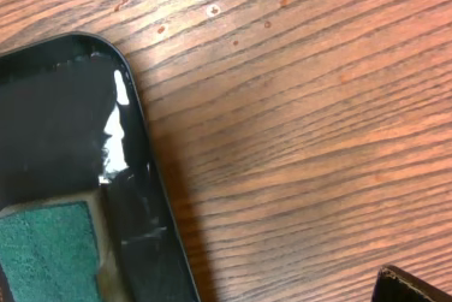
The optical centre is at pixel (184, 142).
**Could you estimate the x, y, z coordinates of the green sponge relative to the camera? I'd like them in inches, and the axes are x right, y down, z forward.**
(-2.9, 1.9, 8.0)

